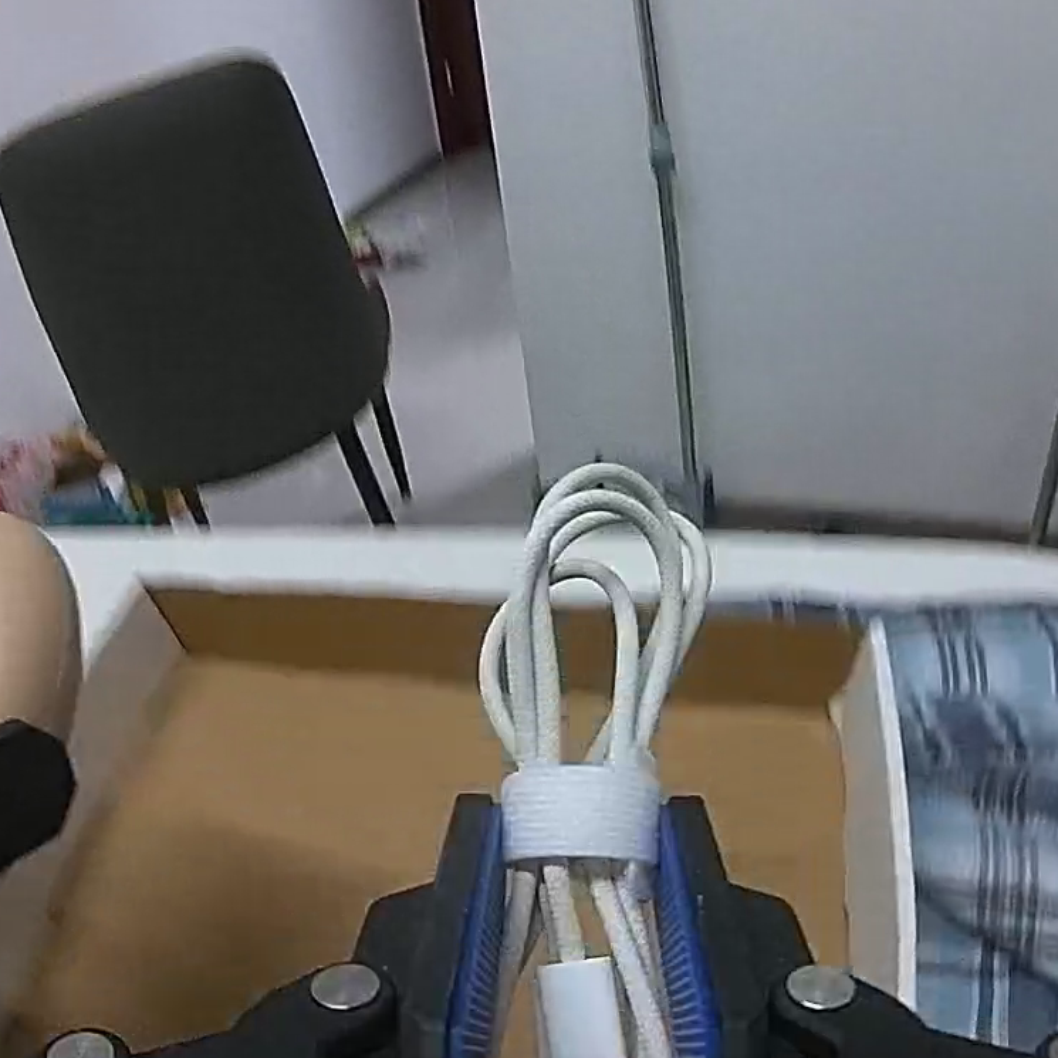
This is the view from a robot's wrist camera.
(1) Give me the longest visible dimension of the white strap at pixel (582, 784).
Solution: about 2.0 centimeters
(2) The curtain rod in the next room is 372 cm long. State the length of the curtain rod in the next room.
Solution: 372 cm
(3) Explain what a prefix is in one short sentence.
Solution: A prefix is a group of letters added to the start of a word to change its meaning.
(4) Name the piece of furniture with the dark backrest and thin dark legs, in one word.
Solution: Chair
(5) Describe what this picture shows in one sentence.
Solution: A black gripper with blue pads holds a bundled white cable above an open, empty cardboard box, with a dark chair and pale panels in the background.
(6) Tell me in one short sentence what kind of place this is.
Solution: It looks like an indoor room with pale walls and a light floor.
